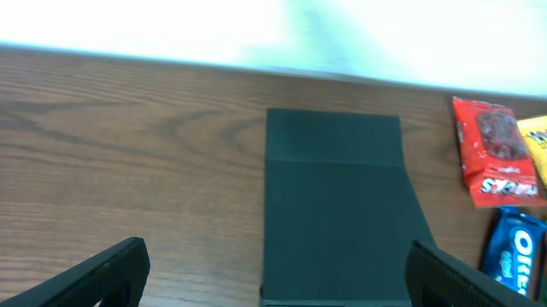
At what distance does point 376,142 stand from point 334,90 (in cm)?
10.1

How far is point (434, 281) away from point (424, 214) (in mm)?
354

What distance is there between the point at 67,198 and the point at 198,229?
6.71 inches

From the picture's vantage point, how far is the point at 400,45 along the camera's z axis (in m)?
0.382

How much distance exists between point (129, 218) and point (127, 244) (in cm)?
30.4

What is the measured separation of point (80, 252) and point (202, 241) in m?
0.145

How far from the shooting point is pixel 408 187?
1.243ft

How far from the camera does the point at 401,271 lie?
0.298 m

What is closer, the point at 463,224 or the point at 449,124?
the point at 463,224

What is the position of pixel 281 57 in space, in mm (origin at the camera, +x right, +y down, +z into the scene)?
(12, -141, 414)

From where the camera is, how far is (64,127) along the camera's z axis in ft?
1.238

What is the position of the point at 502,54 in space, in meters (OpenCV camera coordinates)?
(0.321, -0.139, 0.389)

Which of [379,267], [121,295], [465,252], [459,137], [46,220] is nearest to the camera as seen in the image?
[121,295]

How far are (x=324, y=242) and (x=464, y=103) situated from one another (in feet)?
0.982

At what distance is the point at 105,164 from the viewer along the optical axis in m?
0.368

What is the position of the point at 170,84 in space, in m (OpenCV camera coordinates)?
(-0.150, -0.101, 0.408)

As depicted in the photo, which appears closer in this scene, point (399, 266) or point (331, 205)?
point (399, 266)

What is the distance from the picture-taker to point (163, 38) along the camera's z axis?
15.33 inches

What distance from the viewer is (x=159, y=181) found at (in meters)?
0.369

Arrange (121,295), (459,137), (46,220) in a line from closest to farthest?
(121,295)
(46,220)
(459,137)

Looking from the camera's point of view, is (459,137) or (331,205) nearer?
(331,205)

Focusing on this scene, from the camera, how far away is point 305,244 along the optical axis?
30.9 centimetres

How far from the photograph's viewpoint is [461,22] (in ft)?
1.120
